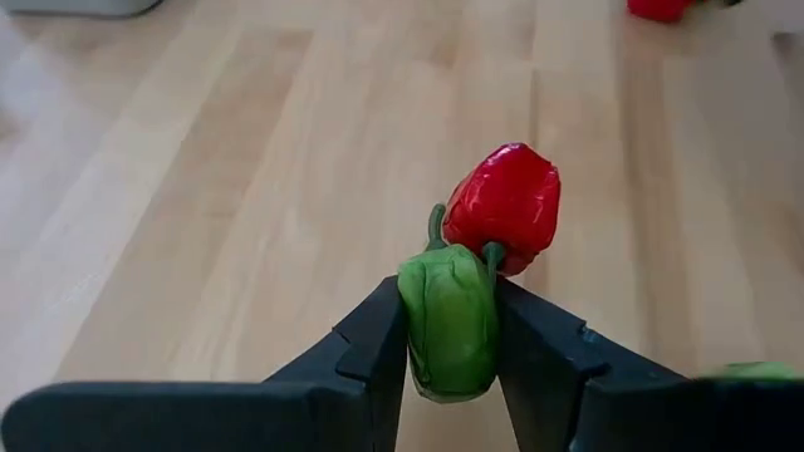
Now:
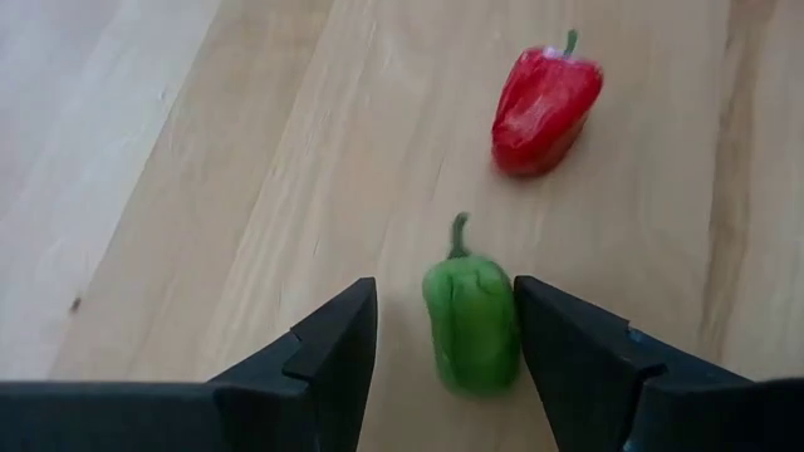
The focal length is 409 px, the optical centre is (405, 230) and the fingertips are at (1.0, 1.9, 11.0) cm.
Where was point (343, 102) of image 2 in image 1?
[254, 263]
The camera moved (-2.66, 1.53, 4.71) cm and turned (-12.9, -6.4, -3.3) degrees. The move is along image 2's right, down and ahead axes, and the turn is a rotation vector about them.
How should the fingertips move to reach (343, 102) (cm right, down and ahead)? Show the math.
Match in image 1: (254, 263)
Lens distortion: small
Corrected for the turn = (254, 263) rotated by (12.9, 6.4, 3.3) degrees = (304, 164)
Shift in y = 164 - 102 = 62 px
Pixels from centre = 164 - 230 = -66 px
Depth = (focal length · move down - pixels from centre · move ahead) / shift = (409 · 1.53 - (-66) · 4.71) / 62 = (625.77 - (-310.86)) / 62 = 936.63 / 62 = 15.1 cm
Right of the camera = (x - centre x) · depth / focal length = (343 - 405) · 15.1 / 409 = -2.3 cm
Down from the camera = (y - centre y) · depth / focal length = (102 - 230) · 15.1 / 409 = -4.7 cm
From the fingertips = (right, down, depth) - fingertips = (-2.3, -4.7, 15.1) - (1.0, 1.9, 11.0) = (-3.3, -6.6, 4.1) cm
Between the fingers? no
